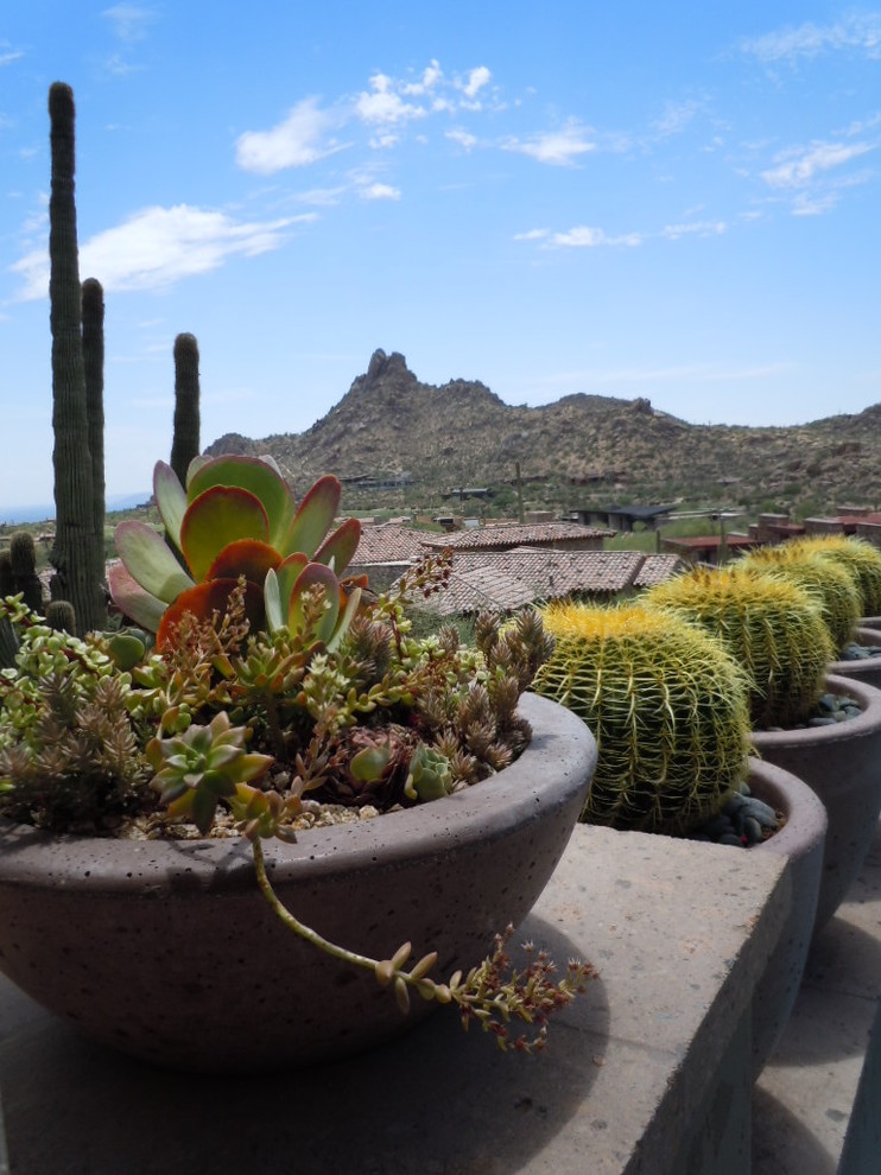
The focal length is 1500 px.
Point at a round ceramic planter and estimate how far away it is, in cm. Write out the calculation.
Position in the image: (804, 899)
Edges: (756, 1077), (794, 775)
Apparent span = sqrt((794 - 756)**2 + (1077 - 775)**2) = 304 px
Actual span ~ 43.7 cm
Depth = focal length * actual span / apparent span = 1500 * 43.7 / 304 = 215.6 cm
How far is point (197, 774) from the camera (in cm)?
135.8
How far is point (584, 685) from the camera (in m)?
2.340
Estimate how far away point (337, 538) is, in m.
1.698
